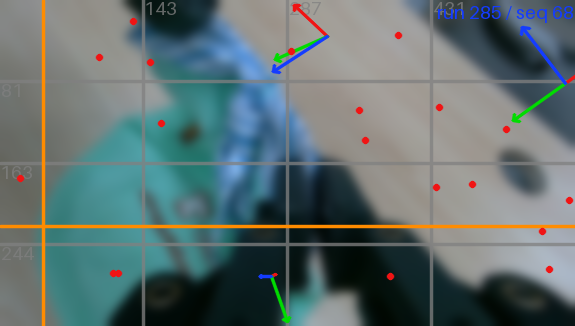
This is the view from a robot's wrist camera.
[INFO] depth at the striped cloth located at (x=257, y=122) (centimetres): 10.6
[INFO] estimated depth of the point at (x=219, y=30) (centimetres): 12.8
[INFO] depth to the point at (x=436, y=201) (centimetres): 24.9
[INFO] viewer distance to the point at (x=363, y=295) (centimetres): 7.2
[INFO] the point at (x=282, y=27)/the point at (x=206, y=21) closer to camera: point at (x=206, y=21)
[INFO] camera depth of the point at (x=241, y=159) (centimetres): 11.1
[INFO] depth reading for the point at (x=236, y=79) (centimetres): 13.1
